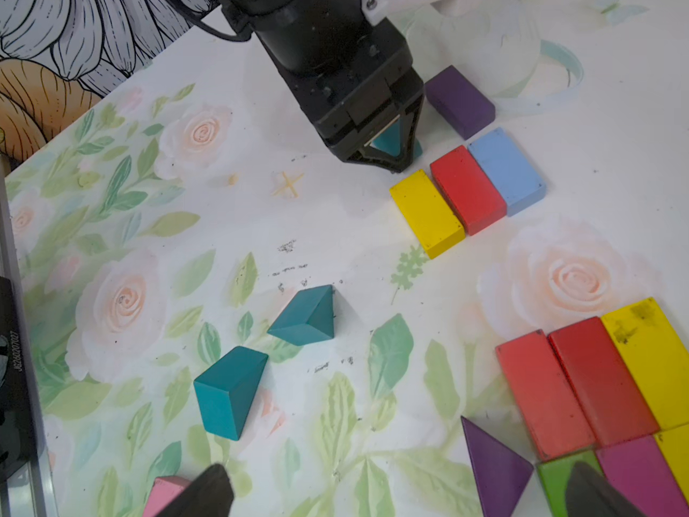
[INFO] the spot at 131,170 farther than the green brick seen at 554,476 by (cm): 26.5
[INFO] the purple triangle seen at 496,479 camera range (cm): 16.4
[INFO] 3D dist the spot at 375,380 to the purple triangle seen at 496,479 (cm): 9.3
